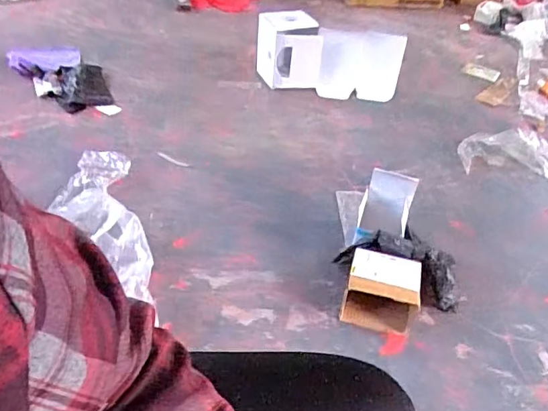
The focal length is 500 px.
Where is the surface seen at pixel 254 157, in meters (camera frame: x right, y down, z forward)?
(-0.052, -0.131, 1.366)

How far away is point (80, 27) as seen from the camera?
204.8cm

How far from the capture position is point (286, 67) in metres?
1.55

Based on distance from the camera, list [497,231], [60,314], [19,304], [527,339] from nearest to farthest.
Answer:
1. [19,304]
2. [60,314]
3. [527,339]
4. [497,231]

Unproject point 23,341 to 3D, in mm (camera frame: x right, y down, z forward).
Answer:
(-87, 47, 175)

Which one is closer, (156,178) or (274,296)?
(274,296)

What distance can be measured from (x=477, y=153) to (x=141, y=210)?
2.961 feet

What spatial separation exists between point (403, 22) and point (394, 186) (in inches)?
44.75

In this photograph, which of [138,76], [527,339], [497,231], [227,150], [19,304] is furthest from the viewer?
[138,76]

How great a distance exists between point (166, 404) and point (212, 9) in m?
2.09

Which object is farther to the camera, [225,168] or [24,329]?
[225,168]

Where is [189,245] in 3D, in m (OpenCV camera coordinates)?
(-0.185, 0.089, 1.100)

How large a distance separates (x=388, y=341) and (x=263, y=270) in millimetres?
297

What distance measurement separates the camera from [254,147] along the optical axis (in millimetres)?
1401

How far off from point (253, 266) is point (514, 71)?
126.6cm

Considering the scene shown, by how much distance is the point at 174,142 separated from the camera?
131.1cm

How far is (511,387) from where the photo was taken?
851 millimetres

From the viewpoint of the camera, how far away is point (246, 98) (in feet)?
5.14

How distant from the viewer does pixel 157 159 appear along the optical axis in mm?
1325

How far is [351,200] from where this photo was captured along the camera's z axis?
1189mm

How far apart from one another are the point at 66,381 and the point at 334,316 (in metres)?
0.77

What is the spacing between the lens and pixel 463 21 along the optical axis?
80.14 inches

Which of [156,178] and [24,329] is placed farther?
[156,178]
